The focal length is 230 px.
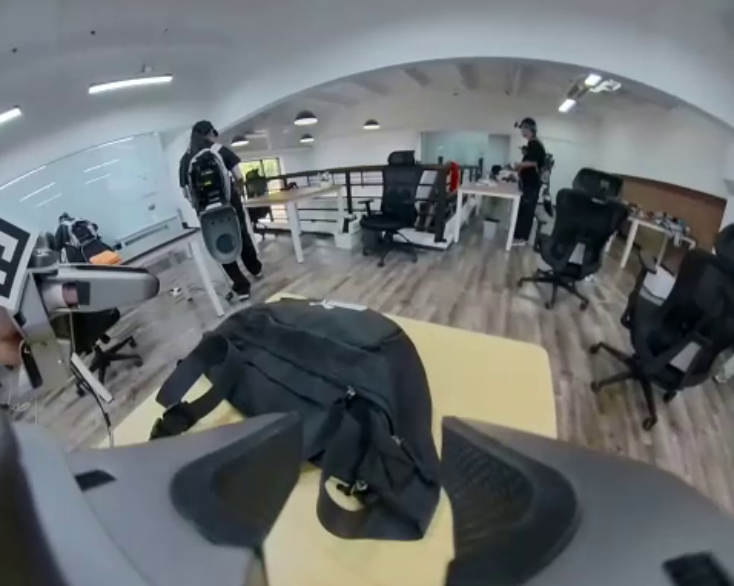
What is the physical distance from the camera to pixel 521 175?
99.01 inches

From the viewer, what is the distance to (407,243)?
2.919m

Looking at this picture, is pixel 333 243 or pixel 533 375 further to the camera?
pixel 333 243

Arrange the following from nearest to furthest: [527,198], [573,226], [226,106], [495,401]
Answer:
[495,401] → [573,226] → [527,198] → [226,106]

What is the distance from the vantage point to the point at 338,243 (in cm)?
305.0

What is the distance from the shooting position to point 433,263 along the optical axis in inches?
98.23

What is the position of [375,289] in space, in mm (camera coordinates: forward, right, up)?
(2070, 76, 35)

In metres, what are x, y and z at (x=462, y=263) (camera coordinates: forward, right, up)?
(2.470, 1.073, 0.341)

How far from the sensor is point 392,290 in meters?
2.037

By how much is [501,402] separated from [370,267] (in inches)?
88.92

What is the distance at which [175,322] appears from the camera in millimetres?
1923

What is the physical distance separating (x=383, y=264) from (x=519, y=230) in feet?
6.736

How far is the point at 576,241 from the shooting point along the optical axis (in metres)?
1.289

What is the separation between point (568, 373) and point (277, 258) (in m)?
3.189

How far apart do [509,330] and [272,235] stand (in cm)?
396.8

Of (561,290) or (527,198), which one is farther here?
(527,198)

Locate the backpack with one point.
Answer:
(321, 368)

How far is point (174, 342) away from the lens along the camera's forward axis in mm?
1665
